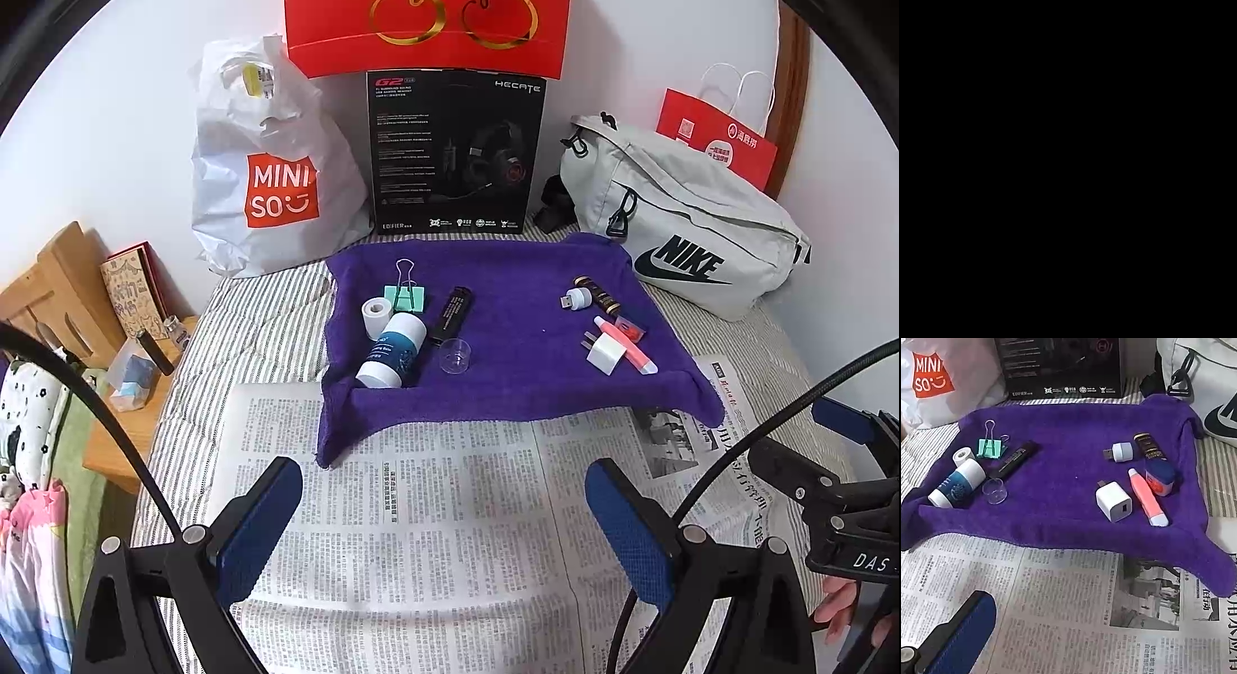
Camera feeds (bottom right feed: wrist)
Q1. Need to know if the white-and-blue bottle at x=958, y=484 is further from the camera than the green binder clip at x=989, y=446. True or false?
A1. false

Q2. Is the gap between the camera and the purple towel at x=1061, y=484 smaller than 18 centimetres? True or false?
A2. false

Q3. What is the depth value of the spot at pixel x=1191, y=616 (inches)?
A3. I'd estimate 8.6 inches.

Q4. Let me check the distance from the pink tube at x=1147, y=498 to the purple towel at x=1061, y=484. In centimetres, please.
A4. Around 10.5 centimetres.

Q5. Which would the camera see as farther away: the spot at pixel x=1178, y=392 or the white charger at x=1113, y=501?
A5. Farther: the spot at pixel x=1178, y=392

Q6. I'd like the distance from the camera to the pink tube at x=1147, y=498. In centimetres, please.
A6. Roughly 28.9 centimetres from the viewpoint.

